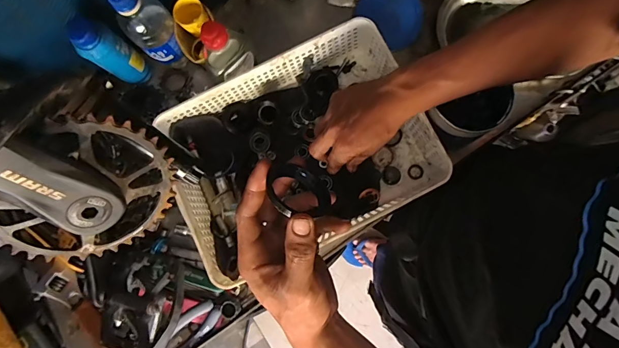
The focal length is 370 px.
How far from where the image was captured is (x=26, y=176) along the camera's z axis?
0.236 meters

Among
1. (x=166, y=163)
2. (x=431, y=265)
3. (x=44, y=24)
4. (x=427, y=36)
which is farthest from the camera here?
(x=427, y=36)

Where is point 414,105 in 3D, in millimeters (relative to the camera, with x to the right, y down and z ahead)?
(120, -79, 422)

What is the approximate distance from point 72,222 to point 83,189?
0.101ft

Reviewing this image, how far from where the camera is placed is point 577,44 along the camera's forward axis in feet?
1.147

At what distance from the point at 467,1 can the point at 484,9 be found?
0.104 feet

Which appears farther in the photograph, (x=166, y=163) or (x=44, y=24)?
(x=44, y=24)

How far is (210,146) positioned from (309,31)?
0.268 meters

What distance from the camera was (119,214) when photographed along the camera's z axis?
11.67 inches

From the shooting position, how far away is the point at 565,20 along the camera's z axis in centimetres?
33.9

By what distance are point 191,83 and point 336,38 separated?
237 mm

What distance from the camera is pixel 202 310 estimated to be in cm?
50.8

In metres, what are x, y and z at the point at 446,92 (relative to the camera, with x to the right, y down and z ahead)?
(0.152, -0.091, 0.407)

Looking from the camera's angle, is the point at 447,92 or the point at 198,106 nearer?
the point at 447,92

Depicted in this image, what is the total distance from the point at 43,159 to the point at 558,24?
1.440 ft

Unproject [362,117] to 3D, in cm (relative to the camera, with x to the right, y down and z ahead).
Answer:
(6.4, -6.7, 43.8)

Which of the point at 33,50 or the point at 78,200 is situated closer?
the point at 78,200

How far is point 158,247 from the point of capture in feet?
1.745

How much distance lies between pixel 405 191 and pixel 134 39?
1.374ft

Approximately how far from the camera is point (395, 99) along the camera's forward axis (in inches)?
16.71

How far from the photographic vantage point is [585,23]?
1.097 feet

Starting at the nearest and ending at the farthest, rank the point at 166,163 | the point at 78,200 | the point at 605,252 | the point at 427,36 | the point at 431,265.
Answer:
the point at 605,252
the point at 78,200
the point at 166,163
the point at 431,265
the point at 427,36

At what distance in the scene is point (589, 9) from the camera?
33.1 cm
